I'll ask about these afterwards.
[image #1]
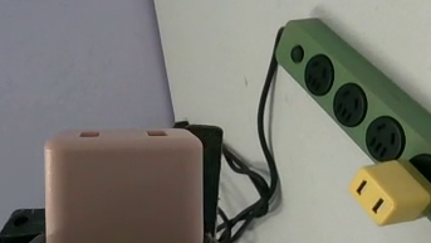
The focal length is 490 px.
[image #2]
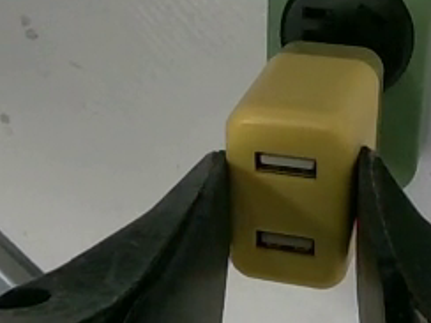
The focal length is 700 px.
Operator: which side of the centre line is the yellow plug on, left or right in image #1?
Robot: right
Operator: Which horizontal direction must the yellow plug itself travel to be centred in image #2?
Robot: left
